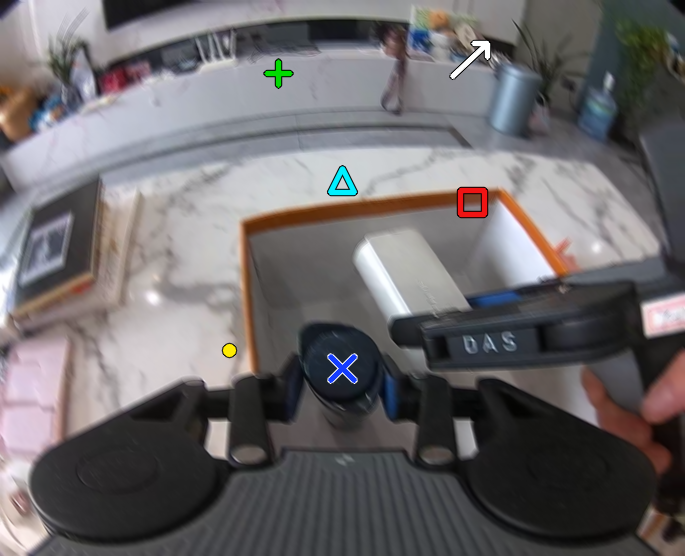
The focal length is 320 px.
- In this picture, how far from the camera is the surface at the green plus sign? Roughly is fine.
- 1.25 m
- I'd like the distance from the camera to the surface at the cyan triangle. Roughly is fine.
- 0.42 m
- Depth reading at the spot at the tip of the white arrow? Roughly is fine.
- 1.37 m
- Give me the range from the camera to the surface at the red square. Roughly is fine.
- 0.24 m
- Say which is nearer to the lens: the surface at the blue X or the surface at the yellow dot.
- the surface at the blue X
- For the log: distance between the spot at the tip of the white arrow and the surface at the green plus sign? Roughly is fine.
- 1.29 m
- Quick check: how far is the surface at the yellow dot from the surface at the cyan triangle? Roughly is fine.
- 0.27 m
